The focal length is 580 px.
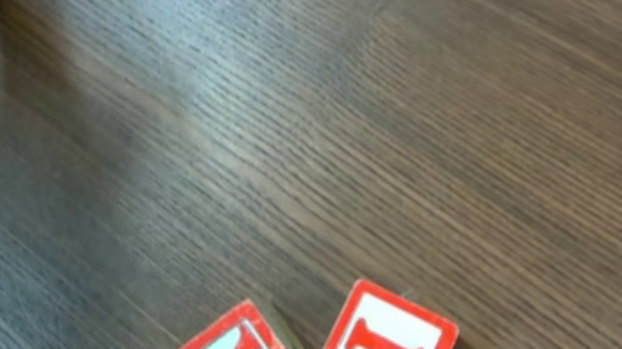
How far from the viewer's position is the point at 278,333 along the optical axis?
0.521ft

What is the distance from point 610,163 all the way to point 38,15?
213mm

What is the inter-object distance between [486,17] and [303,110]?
0.229 ft

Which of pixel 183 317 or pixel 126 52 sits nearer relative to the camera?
pixel 183 317

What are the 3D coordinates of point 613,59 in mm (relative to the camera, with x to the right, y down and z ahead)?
(98, -37, 195)

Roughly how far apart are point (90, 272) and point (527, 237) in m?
0.15

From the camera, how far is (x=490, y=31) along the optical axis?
20.2 centimetres

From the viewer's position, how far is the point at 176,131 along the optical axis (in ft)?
0.68

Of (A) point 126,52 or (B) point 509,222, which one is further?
(A) point 126,52

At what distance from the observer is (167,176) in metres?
0.20

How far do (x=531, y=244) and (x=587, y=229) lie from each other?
0.02 metres

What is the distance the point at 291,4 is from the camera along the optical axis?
213mm

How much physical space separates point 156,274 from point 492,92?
128 millimetres

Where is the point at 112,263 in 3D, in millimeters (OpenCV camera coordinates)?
(-69, 31, 198)

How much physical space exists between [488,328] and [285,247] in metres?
0.07

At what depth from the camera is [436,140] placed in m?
0.20

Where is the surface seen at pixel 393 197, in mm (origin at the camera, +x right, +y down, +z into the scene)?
(27, 8, 192)

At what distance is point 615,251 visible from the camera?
0.18 metres

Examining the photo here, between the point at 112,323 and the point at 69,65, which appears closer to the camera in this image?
the point at 112,323

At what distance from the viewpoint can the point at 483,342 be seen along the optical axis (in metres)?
0.18

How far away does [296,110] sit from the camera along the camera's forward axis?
20.3cm
